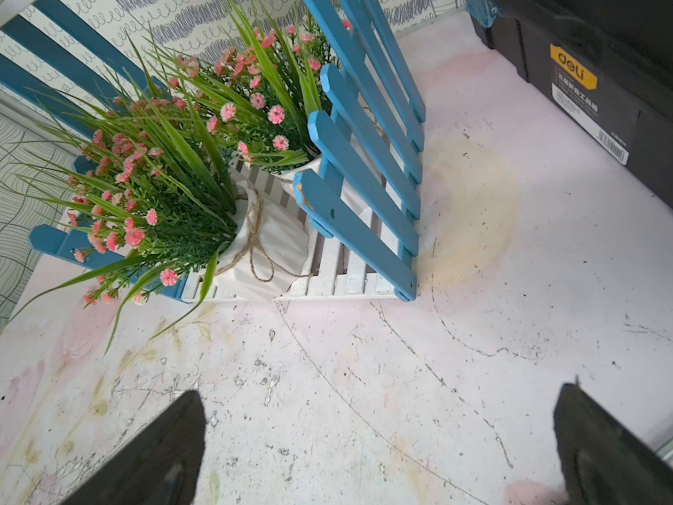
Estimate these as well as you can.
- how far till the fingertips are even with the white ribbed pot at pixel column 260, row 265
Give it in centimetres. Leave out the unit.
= 19.3
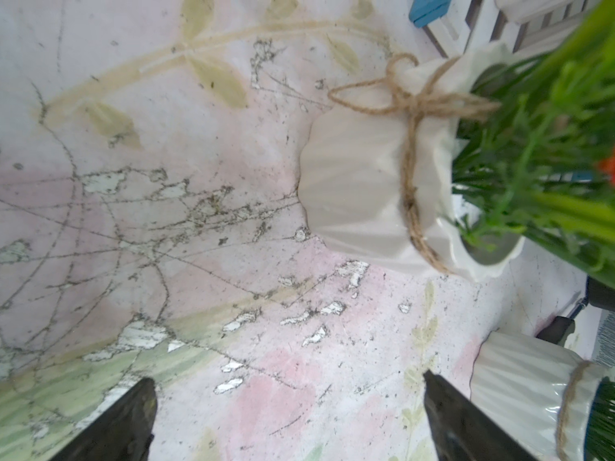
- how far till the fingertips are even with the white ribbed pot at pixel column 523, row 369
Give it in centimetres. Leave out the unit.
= 10.7
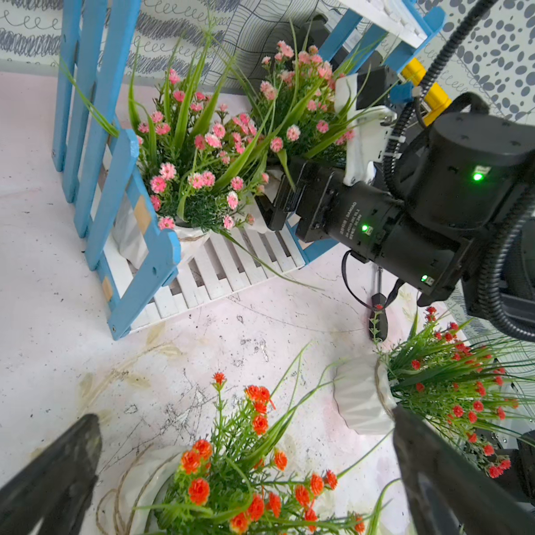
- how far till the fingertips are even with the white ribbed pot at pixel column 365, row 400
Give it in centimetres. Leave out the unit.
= 18.9
